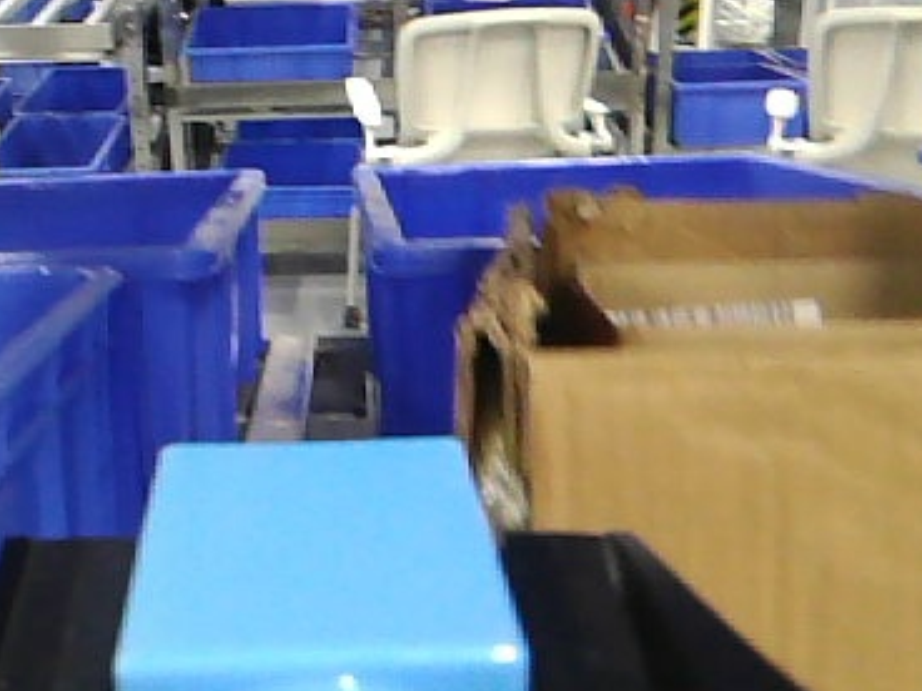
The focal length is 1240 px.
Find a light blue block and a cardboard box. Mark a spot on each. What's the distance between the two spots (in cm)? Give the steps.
Light blue block: at (319, 584), depth ≈ 9.1 cm
Cardboard box: at (815, 532), depth ≈ 29.8 cm
Offset in the image plane ≈ 12.5 cm
Depth offset = 29.8 - 9.1 = 20.7 cm
Total distance = √(offset in the image plane² + depth offset²) = √(12.5² + 20.7²) = 24.2 cm
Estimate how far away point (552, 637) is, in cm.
9.4
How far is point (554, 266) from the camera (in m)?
0.50
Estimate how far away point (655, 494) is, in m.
0.30
